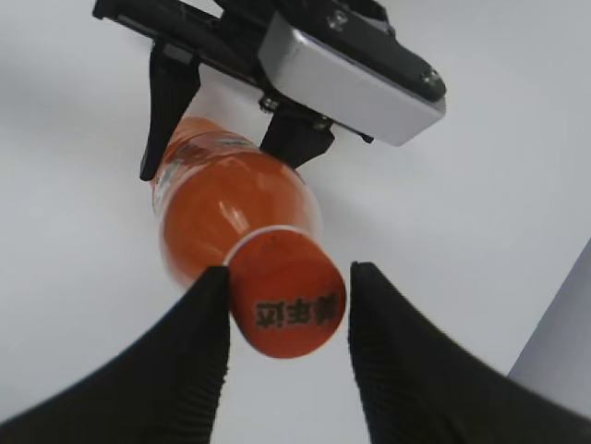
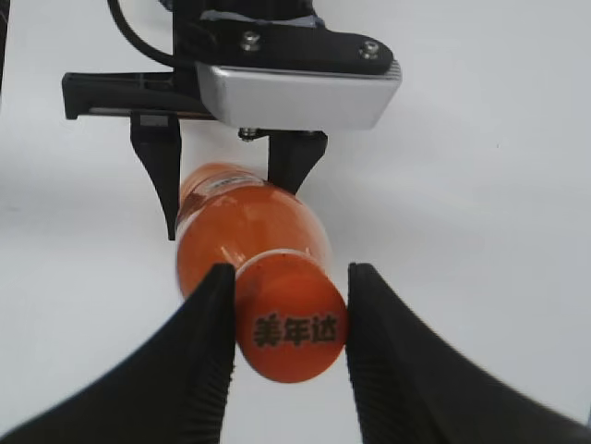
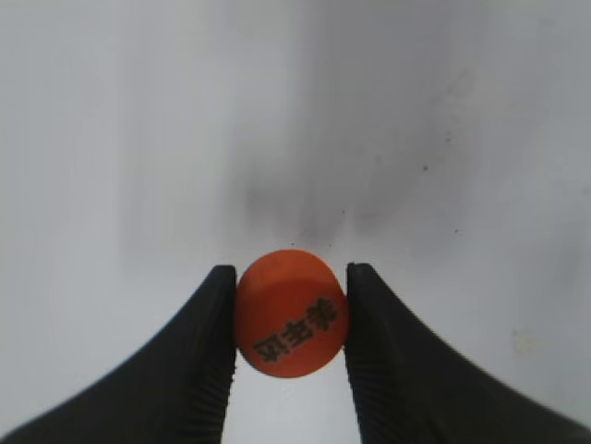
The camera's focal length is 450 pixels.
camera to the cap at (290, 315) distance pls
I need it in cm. 10.6
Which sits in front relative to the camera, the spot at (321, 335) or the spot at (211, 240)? spot at (321, 335)
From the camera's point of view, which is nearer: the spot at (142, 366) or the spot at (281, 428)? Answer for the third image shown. spot at (142, 366)
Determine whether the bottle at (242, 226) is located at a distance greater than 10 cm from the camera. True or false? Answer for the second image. true
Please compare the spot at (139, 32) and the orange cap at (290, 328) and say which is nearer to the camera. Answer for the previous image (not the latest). orange cap at (290, 328)
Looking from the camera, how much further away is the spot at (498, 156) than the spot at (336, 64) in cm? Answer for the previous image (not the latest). 23.3
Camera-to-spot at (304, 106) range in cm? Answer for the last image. 13.7
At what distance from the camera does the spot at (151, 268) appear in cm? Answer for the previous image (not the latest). 33.5
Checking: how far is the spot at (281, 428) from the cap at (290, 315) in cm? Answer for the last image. 7.1
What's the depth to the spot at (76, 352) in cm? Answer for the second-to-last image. 32.9
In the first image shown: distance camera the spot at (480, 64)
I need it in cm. 39.1
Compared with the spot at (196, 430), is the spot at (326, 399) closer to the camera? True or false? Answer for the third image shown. false
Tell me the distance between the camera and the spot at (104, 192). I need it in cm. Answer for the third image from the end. 31.5
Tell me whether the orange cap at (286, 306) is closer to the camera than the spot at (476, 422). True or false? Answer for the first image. false
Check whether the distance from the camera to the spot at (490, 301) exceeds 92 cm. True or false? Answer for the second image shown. false
